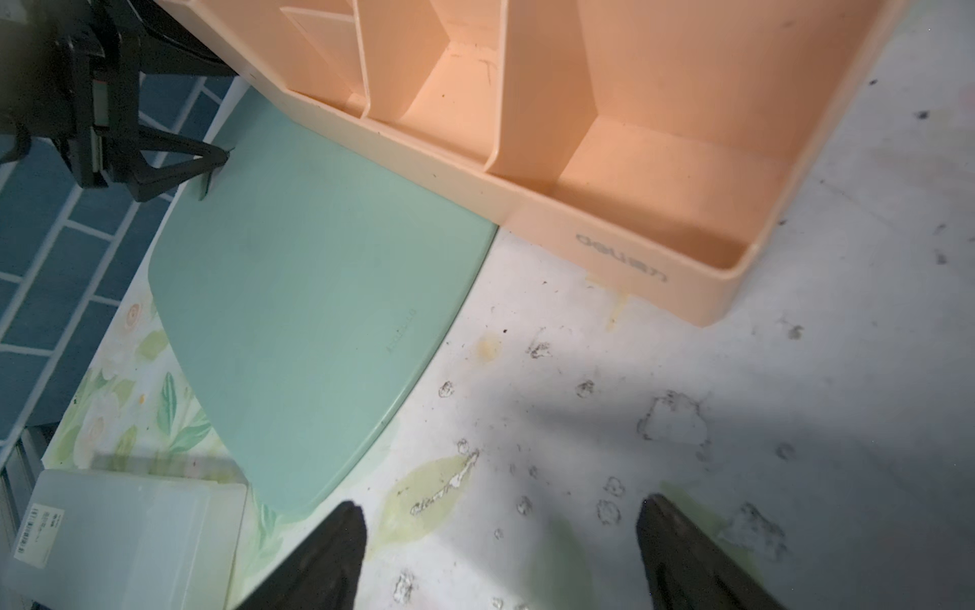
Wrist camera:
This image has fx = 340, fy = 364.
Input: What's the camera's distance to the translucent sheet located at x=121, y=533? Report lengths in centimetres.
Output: ~21.1 cm
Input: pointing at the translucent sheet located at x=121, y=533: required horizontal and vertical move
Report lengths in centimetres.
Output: 22.7 cm to the left and 12.1 cm down
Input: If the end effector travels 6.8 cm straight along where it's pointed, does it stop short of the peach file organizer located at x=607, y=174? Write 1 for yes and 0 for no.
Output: 1
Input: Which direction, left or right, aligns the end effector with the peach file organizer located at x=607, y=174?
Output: Right
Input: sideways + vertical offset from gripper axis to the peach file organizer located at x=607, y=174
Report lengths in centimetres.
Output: 5.2 cm to the right and 7.1 cm up
